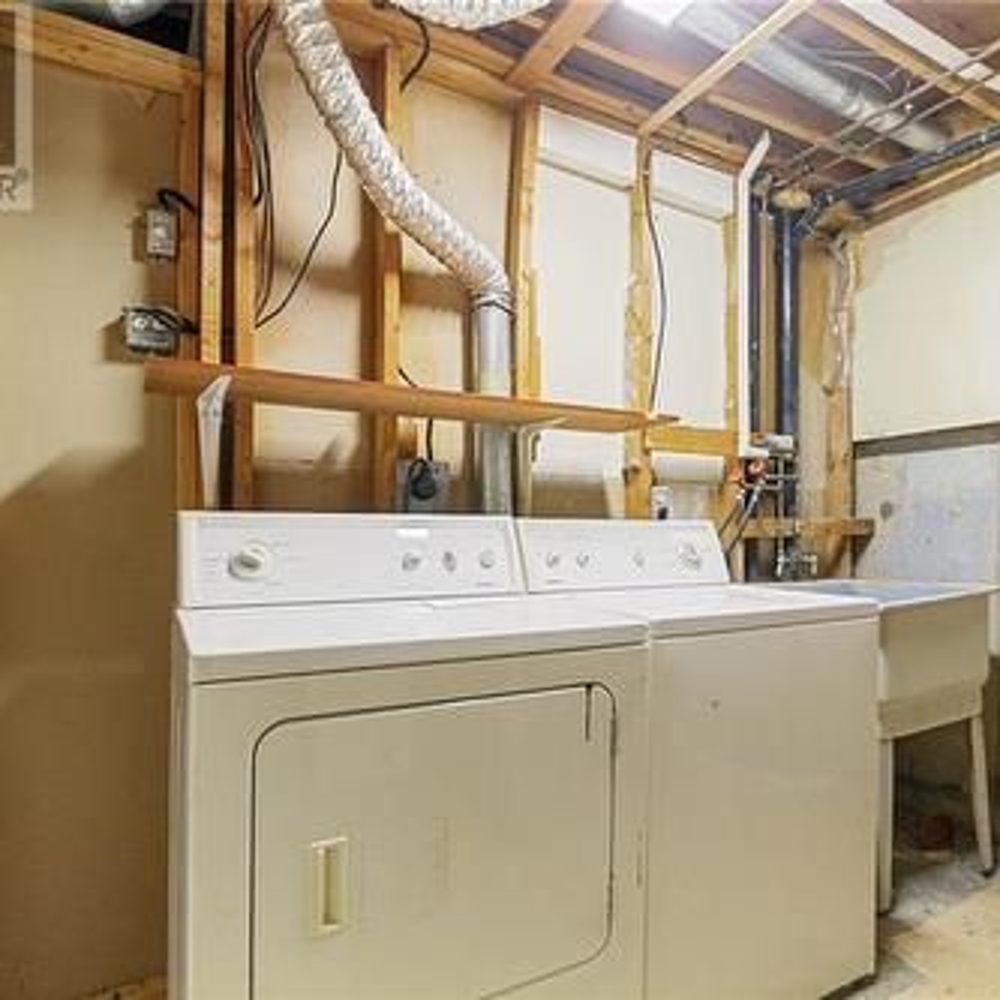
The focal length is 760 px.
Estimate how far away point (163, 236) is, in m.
1.92
